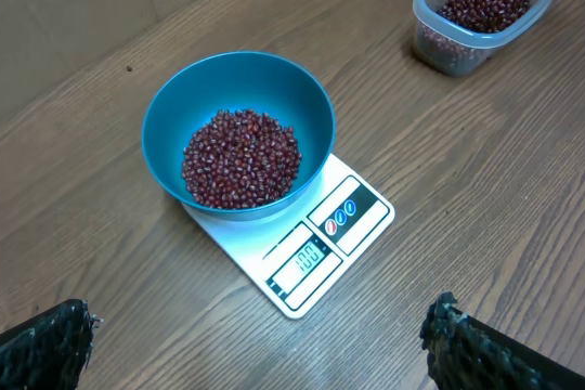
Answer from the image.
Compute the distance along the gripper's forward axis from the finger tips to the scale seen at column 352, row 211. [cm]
Approx. 23.7 centimeters
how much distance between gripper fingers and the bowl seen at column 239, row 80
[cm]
Approx. 30.6 centimeters
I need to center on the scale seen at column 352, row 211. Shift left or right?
Right
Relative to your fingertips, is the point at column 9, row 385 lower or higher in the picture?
Lower
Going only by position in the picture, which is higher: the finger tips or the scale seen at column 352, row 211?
The scale seen at column 352, row 211
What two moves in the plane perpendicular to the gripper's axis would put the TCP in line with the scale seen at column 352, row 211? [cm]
Right by 9.0 centimeters and down by 9.6 centimeters
